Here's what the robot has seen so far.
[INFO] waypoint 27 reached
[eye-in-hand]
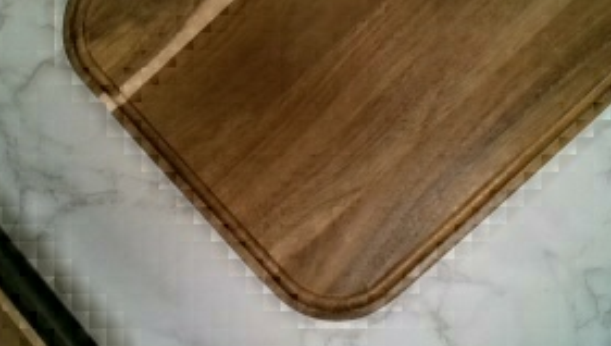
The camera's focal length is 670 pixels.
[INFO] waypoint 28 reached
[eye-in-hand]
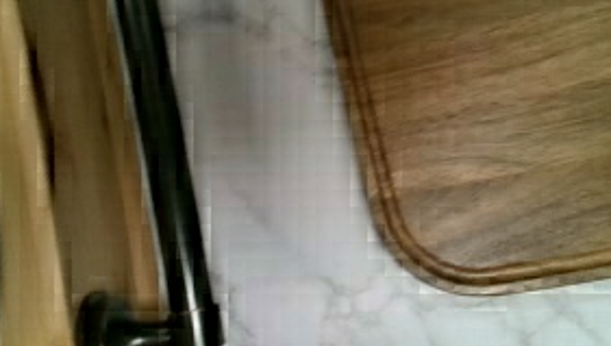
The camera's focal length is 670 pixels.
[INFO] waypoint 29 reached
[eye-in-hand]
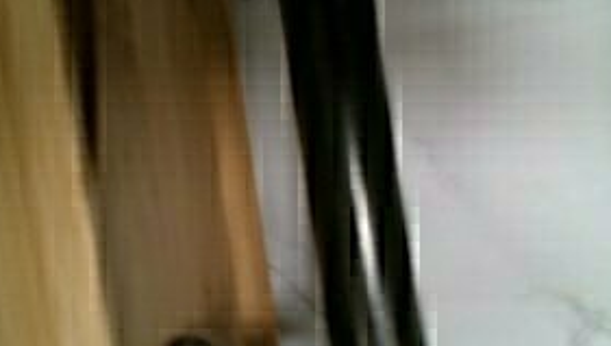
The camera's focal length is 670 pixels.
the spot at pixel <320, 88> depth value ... 14.3cm
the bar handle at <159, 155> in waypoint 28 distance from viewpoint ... 32.2cm
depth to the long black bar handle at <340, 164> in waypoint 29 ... 14.3cm
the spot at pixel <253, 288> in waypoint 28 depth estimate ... 40.4cm
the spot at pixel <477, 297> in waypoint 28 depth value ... 38.3cm
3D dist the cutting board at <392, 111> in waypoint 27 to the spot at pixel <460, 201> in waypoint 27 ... 7.3cm
